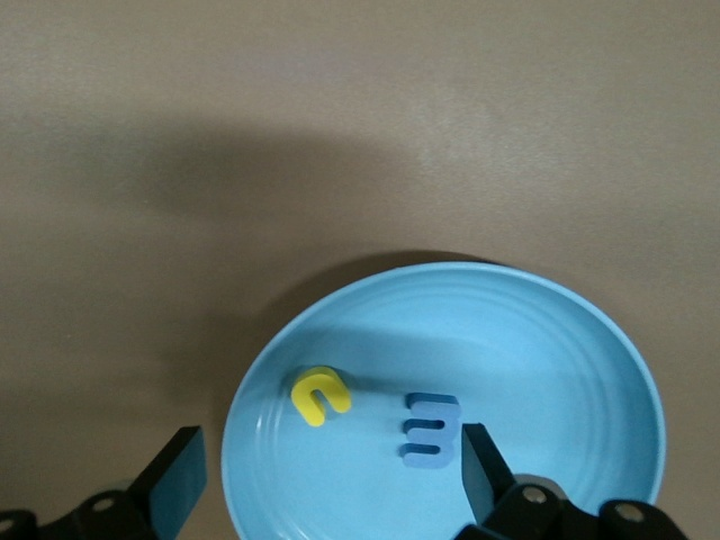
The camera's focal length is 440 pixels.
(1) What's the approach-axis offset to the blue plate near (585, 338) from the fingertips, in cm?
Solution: 2.8 cm
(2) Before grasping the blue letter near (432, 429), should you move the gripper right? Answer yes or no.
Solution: yes
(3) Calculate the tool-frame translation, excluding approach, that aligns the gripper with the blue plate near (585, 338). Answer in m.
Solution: right 0.109 m and up 0.027 m
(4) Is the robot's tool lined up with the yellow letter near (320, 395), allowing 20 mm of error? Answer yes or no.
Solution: yes
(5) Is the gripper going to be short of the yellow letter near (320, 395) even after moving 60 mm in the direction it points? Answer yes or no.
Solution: no
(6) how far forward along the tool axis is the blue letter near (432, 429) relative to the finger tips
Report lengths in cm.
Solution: 3.9 cm
